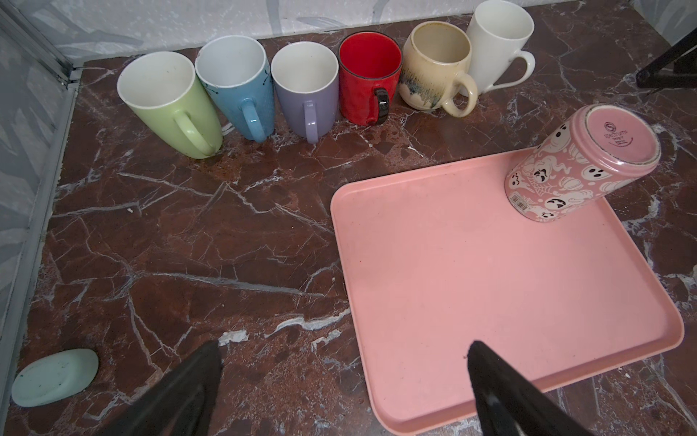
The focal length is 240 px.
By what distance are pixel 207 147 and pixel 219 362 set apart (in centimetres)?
25.8

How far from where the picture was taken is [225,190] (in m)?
0.339

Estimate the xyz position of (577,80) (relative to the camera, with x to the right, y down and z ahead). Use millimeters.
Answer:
(425, -235, 448)

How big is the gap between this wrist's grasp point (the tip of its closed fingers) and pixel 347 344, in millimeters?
199

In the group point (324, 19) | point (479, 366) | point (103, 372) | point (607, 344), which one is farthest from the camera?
point (324, 19)

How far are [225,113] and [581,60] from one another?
647 mm

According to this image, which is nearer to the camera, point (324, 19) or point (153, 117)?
point (153, 117)

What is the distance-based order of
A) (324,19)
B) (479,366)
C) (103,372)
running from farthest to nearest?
1. (324,19)
2. (103,372)
3. (479,366)

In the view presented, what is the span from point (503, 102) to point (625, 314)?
0.327 m

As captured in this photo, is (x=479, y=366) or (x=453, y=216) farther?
(x=453, y=216)

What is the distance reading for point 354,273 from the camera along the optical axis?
30.2cm

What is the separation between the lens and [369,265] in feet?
1.004

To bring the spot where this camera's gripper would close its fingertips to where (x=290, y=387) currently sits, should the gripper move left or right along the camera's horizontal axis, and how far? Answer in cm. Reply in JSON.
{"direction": "left", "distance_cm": 6.0}

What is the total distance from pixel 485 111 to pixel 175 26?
0.566 meters

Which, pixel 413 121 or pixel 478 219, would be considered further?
pixel 413 121

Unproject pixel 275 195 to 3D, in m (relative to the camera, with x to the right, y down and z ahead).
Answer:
(-0.100, -0.028, 0.340)

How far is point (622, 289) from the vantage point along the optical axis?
0.307 m

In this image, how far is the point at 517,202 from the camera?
0.334 metres

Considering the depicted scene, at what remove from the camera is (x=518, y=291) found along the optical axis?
0.989ft

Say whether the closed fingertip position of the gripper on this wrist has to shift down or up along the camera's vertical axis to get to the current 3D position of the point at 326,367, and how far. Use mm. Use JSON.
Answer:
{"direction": "down", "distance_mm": 104}

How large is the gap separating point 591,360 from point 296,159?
43.1cm

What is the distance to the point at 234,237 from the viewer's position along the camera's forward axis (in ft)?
1.036

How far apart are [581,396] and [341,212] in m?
0.331

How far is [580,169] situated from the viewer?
0.254 meters

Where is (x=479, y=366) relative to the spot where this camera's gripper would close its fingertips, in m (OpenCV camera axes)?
(0.048, 0.000, -0.008)

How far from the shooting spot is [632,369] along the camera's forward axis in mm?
277

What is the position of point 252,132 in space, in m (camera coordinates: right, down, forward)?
(-0.111, -0.093, 0.286)
